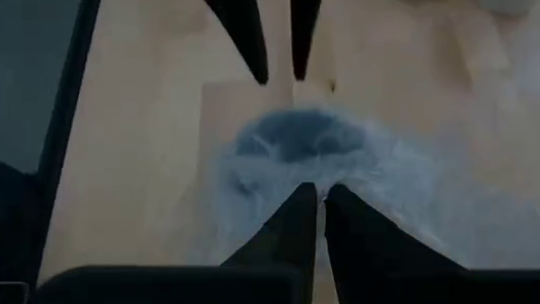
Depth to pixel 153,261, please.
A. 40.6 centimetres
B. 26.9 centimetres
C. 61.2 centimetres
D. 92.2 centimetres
B.
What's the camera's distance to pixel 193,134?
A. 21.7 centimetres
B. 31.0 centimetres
B.
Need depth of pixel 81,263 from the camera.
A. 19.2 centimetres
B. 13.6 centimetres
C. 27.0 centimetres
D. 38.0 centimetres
C.
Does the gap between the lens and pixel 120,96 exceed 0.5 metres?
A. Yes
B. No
B.
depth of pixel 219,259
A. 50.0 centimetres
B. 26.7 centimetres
B.
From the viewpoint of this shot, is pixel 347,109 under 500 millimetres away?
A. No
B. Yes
B.
